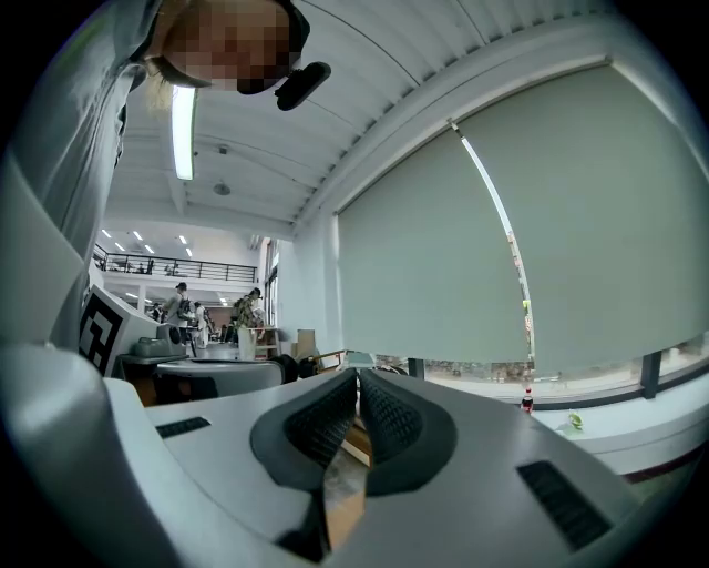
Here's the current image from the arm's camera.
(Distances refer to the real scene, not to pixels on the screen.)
So how far is the spot at column 411, row 250 from the spot at column 365, row 191? ~1.12 metres
Distance between the spot at column 253, row 155 and the spot at column 415, row 257 please ~2.31 metres
how far is it the spot at column 425, row 159 to the spot at column 447, row 351 ~1.74 metres
Which is farther out, the spot at column 365, row 191 or the spot at column 402, row 312? the spot at column 365, row 191
Say which is more distant from the camera: the spot at column 447, row 351 or the spot at column 415, row 257. the spot at column 415, row 257
Is the spot at column 425, row 159 out past 2 metres from the camera? Return a boolean. false
From this vantage point, how far off is the spot at column 253, row 155? ~1.59 metres
